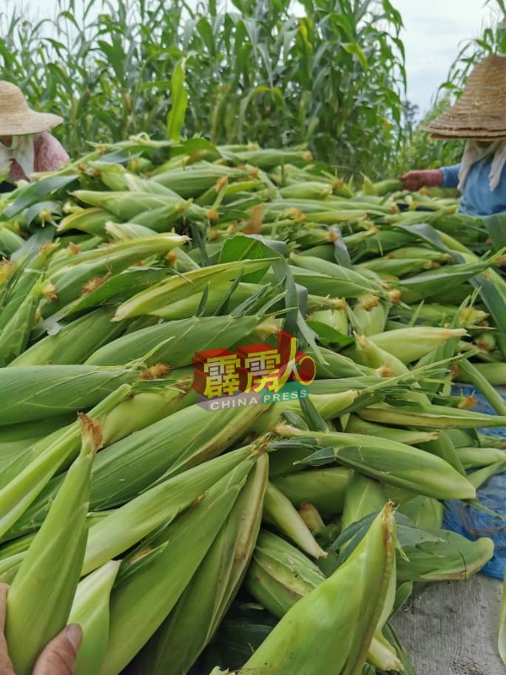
Hey, how wide's the corn cob at (152, 456), in mm?
70 mm
For this image, determine the depth of the corn cob at (152, 456). Report lengths in mm.
872 mm
